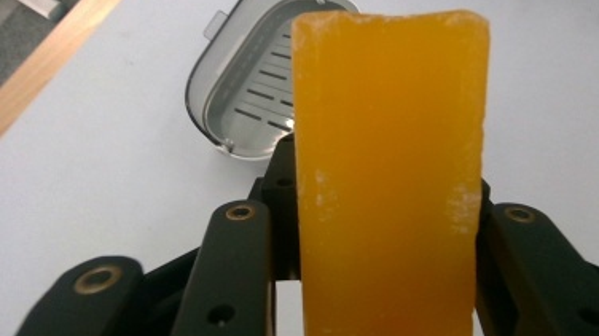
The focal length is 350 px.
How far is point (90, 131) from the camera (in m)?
0.277
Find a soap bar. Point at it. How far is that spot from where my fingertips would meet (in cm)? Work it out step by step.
Where the fingertips would meet: pixel (353, 154), depth ≈ 10.8 cm
Soap bar: pixel (391, 72), depth ≈ 6.7 cm
Ahead = object depth − fingertip depth = 6.7 − 10.8 = -4.1 cm
Right of the fingertips ≈ 0.6 cm
Down from the fingertips ≈ -1.4 cm
Straight-line distance = √(ahead² + right² + down²) = √((-4.1)² + 0.6² + (-1.4)²) = 4.4 cm
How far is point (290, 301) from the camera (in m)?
0.228
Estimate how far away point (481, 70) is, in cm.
6.7
